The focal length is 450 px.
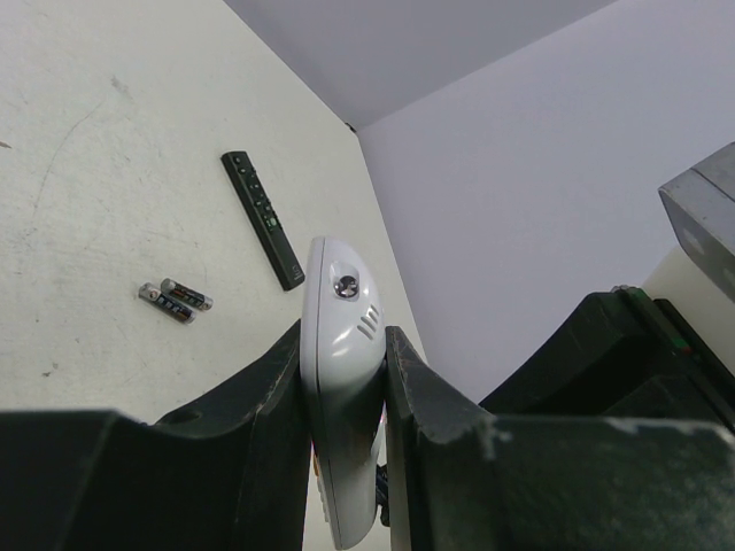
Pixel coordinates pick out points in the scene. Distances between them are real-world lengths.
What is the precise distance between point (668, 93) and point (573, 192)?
8.85 inches

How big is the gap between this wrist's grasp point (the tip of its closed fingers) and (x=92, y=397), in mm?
179

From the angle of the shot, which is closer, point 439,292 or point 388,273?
point 388,273

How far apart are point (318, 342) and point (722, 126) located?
911mm

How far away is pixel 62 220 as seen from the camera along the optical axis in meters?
0.265

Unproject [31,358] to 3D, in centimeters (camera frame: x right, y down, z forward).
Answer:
(-16.6, 3.9, 22.2)

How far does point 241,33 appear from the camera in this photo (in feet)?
1.961

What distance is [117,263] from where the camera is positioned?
0.954 ft

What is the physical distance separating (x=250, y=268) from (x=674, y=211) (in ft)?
1.175

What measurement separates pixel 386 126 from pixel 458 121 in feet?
0.526

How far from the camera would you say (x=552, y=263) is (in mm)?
812

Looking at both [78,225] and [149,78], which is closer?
[78,225]

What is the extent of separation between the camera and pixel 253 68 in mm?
595

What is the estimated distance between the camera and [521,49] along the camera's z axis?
88.8 centimetres

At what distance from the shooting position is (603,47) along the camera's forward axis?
82.7cm

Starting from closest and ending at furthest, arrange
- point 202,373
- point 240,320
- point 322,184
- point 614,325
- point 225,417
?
point 225,417 → point 614,325 → point 202,373 → point 240,320 → point 322,184

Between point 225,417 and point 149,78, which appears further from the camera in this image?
point 149,78

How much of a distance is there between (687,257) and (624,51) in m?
0.855

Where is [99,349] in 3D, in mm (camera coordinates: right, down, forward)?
(-153, 40, 257)

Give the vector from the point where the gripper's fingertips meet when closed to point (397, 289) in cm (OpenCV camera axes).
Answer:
(6.6, 0.0, 69.5)

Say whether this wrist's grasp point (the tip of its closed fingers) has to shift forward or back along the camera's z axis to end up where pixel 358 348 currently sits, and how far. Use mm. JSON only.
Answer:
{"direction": "back", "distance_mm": 46}

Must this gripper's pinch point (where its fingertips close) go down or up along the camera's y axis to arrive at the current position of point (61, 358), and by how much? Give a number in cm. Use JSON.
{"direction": "down", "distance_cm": 2.4}

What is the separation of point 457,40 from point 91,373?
0.811m

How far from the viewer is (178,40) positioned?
1.476 ft

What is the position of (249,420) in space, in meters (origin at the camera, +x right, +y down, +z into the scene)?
(-0.018, 0.022, 0.070)

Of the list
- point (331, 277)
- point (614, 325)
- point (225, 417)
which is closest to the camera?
point (225, 417)

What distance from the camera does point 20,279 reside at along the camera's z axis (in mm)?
231
